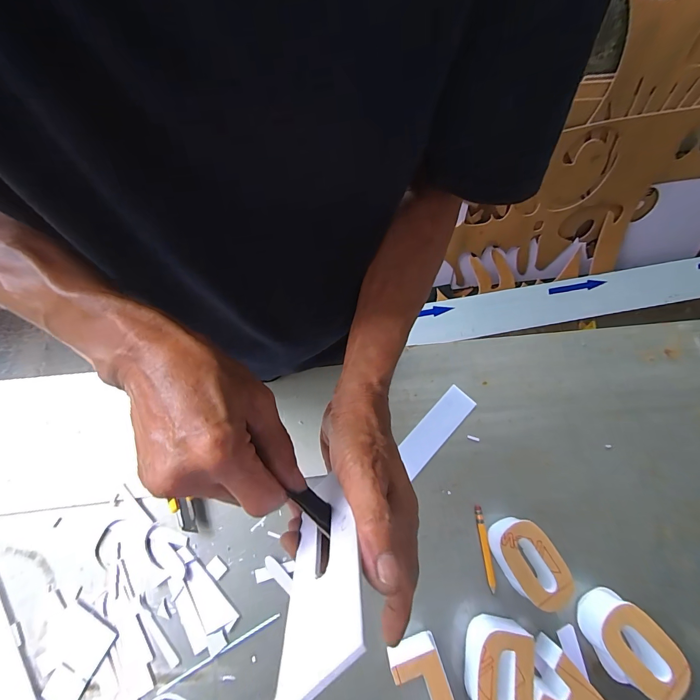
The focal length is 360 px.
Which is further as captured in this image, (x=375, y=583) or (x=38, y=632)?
(x=38, y=632)

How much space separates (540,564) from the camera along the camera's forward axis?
1.242 ft

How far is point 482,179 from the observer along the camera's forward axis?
279mm

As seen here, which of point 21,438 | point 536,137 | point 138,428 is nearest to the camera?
point 138,428

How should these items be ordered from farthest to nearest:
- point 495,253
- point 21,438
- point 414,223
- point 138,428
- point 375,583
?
point 495,253, point 21,438, point 414,223, point 138,428, point 375,583

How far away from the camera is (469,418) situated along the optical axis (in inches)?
18.33

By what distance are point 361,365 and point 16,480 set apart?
0.483m

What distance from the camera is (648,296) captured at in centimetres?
132.0

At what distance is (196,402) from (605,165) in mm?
1298

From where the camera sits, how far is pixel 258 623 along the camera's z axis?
39.3 centimetres

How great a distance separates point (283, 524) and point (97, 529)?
0.705ft

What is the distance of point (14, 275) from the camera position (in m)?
0.228

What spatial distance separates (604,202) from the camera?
1147mm

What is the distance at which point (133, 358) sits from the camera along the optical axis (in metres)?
0.205

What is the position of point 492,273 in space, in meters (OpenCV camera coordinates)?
(0.508, -0.271, 1.279)

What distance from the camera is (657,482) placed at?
0.435 meters

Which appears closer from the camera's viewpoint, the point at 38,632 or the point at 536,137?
the point at 536,137

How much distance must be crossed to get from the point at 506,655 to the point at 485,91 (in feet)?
1.626

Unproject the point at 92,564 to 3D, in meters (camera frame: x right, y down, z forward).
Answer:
(-0.292, 0.244, 0.409)

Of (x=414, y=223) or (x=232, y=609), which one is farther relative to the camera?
(x=232, y=609)

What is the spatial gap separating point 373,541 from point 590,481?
0.385m

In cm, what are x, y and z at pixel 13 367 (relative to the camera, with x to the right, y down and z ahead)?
(-119.7, 6.4, 128.0)

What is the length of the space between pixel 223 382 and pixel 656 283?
1649 mm
